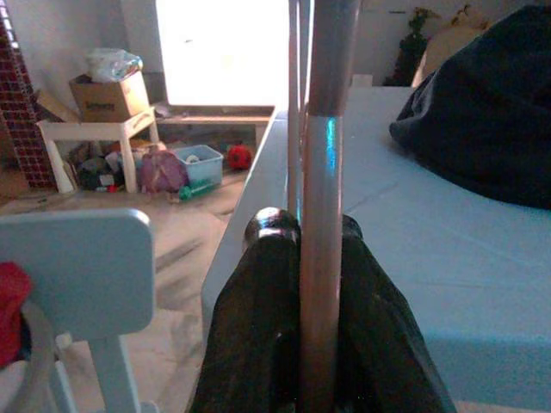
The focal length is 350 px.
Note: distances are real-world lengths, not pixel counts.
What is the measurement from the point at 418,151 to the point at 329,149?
11.89 inches

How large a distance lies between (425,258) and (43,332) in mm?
352

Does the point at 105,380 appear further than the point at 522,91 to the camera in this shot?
Yes

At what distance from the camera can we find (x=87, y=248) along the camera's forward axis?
42.0cm

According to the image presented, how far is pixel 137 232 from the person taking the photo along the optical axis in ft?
1.40

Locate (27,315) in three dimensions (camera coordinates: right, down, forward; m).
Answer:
(-0.249, 0.107, 0.344)

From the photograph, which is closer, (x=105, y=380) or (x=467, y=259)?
(x=467, y=259)

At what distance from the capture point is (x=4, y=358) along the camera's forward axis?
317 millimetres

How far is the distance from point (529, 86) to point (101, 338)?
1.819 feet

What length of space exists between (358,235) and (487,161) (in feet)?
0.82

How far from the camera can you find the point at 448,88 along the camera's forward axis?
1.013ft

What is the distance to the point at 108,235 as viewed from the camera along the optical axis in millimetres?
420

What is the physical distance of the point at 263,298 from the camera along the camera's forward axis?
6.0 cm

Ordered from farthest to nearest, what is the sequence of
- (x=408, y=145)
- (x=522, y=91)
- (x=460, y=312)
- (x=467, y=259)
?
(x=408, y=145) > (x=522, y=91) > (x=467, y=259) > (x=460, y=312)

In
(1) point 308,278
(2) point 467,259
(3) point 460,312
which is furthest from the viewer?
(2) point 467,259

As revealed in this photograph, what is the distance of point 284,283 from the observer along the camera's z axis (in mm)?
63

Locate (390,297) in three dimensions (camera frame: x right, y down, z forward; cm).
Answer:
(2.0, 1.6, 6.2)

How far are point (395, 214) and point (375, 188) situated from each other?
4.2 cm

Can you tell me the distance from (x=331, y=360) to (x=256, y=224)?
0.04 metres

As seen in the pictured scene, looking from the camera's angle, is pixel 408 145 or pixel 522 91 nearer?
pixel 522 91

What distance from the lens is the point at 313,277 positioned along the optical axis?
6.0 cm

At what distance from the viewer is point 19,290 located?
380 millimetres

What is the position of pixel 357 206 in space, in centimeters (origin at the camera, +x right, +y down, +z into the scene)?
(5.9, -0.1, 25.9)
